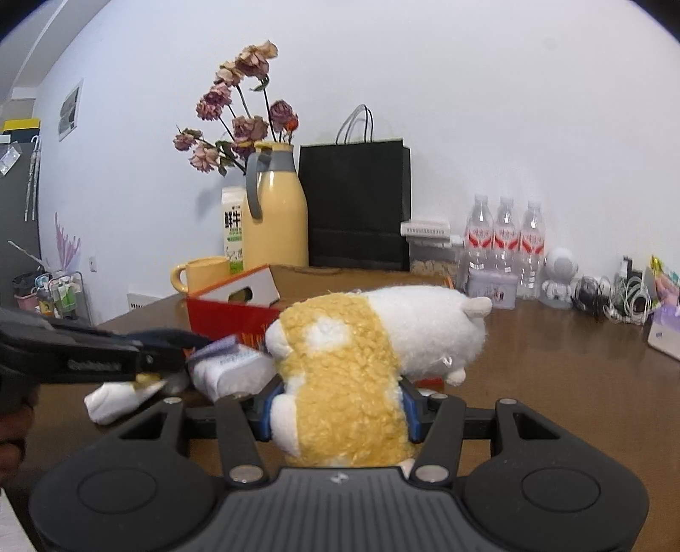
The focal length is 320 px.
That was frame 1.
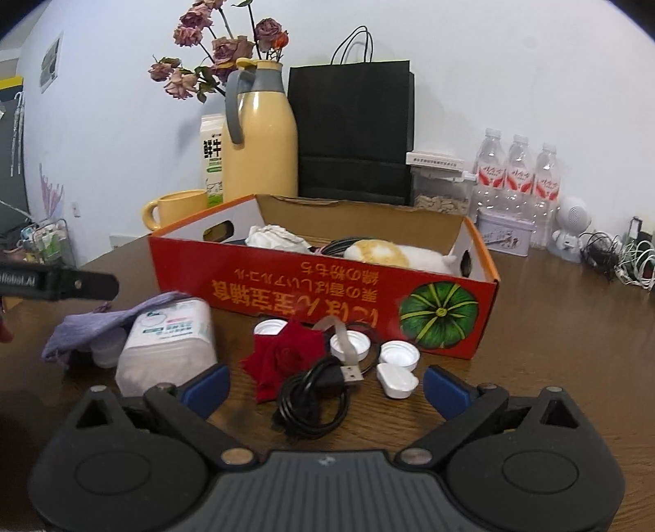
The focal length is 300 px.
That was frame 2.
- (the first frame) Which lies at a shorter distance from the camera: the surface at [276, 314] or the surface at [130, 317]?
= surface at [276, 314]
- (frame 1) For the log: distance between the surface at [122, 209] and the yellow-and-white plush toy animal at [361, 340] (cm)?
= 144
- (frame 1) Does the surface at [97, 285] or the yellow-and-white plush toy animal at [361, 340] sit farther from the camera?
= surface at [97, 285]
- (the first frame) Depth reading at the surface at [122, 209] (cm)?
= 110
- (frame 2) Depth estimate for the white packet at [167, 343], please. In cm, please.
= 17
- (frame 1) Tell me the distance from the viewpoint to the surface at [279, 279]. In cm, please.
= 59
